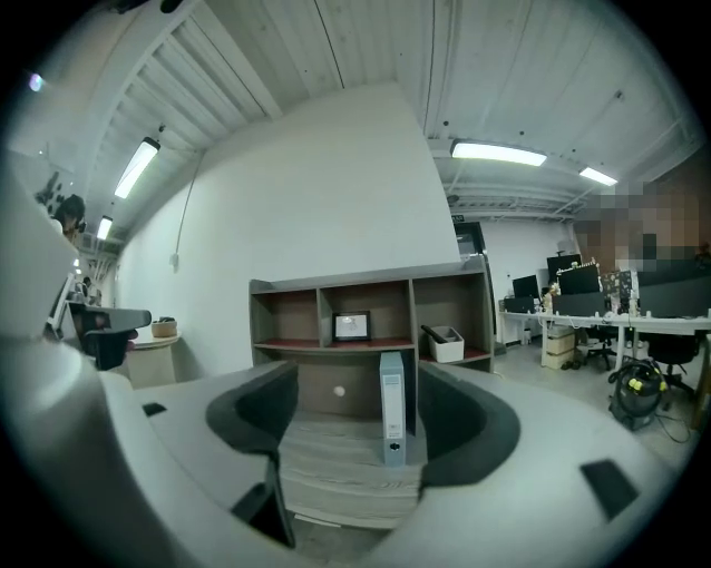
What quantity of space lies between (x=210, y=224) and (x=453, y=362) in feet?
5.004

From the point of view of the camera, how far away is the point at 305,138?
834mm

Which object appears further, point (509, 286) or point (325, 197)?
point (509, 286)

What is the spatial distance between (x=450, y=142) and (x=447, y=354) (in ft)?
6.974

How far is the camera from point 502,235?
2795mm

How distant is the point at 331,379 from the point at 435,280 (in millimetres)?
571

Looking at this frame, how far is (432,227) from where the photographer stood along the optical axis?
0.648 metres

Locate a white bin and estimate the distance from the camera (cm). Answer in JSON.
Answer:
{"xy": [446, 342], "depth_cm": 46.1}

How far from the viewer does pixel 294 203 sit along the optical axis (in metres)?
0.781

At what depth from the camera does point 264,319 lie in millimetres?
673

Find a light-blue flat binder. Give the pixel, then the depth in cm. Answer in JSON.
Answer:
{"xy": [391, 422], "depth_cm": 35.2}

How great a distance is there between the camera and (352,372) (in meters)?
0.629

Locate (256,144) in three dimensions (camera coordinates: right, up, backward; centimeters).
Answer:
(-73.4, 103.9, -92.4)

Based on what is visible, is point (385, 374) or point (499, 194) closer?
point (385, 374)

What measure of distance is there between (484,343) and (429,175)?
74.8 cm

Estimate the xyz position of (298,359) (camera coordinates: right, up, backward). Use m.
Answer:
(-0.250, -0.329, -0.679)

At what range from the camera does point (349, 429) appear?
1.720ft

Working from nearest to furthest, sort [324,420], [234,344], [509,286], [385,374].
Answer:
[385,374] < [324,420] < [234,344] < [509,286]

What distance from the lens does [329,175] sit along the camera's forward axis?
30.08 inches
